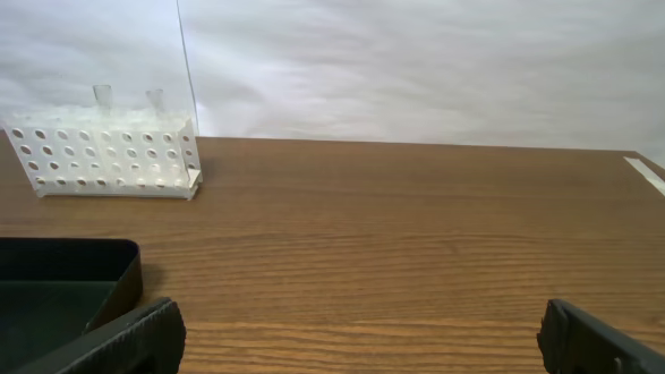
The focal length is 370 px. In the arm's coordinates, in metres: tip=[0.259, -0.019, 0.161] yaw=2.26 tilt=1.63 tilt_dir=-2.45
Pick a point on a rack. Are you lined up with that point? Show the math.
Rack: at (108, 160)
Where the gripper would land if lowered straight down: below the image
Error right in the image ≈ -0.303 m
Error up in the image ≈ 0.295 m
Image right, in the arm's axes = (cos(yaw), sin(yaw)) = (cos(2.26), sin(2.26)) = (-0.636, 0.772)
Image up, in the arm's axes = (-sin(yaw), cos(yaw)) = (-0.772, -0.636)
Move = error right × image right + error up × image up = -0.303 × (-0.636, 0.772) + 0.295 × (-0.772, -0.636) = (-0.035, -0.422) m
Goal = tip + move = (0.259, -0.019) + (-0.035, -0.422) = (0.224, -0.441) m
Distance to move = √((-0.035)² + (-0.422)²) = 0.423 m
Lined up (within 0.02 m)? 0.423 ≥ 0.02, so no
